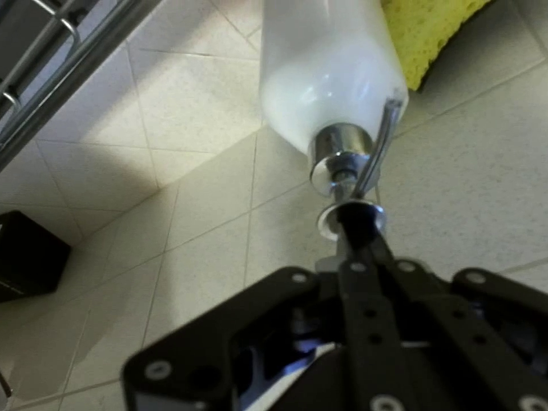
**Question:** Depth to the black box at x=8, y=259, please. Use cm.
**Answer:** approx. 47.7 cm

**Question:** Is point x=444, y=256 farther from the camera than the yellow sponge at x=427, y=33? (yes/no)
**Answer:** no

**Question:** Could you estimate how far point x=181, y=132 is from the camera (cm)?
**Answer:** approx. 39.7 cm

